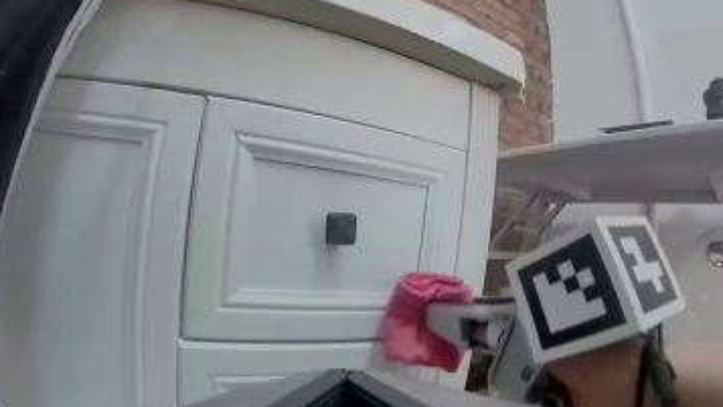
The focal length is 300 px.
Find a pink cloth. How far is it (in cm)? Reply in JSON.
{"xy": [408, 339], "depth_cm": 28.4}
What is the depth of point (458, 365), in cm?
26.7
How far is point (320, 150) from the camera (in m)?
0.29
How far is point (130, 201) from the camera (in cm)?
23.9
